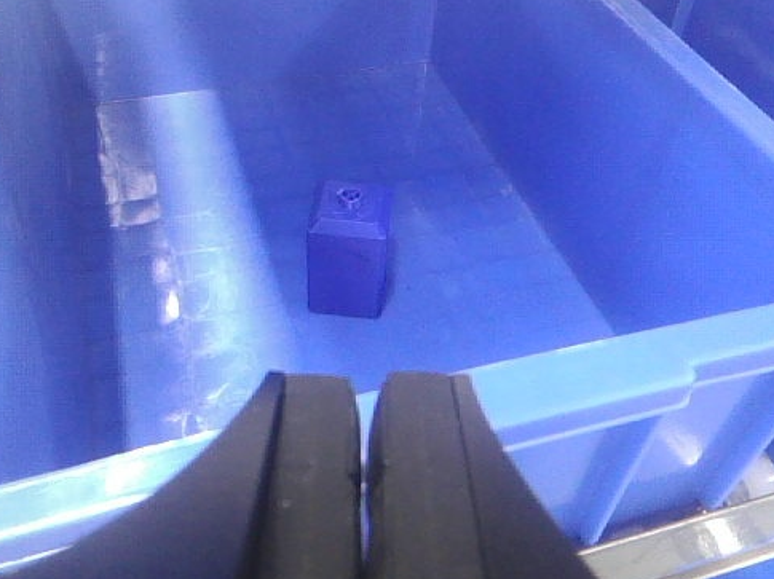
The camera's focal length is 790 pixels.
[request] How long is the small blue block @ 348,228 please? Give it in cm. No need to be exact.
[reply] 8 centimetres
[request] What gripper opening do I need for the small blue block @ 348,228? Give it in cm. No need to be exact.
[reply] 4 centimetres
